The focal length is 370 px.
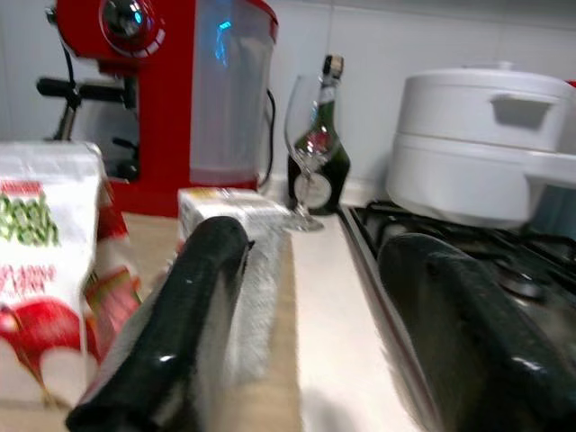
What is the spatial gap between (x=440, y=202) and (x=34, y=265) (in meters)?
0.378

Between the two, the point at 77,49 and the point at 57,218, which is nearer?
the point at 57,218

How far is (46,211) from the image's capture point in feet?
0.549

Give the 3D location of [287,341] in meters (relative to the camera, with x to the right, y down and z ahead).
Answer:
(0.001, 0.082, 0.230)

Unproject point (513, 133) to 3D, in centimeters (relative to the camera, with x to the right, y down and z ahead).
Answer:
(23.9, -8.2, 38.0)

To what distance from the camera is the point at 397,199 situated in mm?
455

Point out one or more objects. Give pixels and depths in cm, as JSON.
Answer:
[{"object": "small carton", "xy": [261, 301], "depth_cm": 18.5}]

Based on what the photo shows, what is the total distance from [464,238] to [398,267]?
14.36 inches

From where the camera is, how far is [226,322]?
84 millimetres

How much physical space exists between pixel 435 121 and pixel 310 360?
0.313 metres

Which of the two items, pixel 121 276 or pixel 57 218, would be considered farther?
pixel 121 276

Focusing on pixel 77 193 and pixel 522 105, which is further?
pixel 522 105

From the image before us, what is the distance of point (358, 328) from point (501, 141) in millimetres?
267

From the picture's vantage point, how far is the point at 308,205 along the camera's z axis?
0.515 meters

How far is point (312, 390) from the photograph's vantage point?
194 millimetres

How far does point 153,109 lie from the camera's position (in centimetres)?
42.0

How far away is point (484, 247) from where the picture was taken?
1.302ft

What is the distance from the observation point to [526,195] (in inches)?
15.48
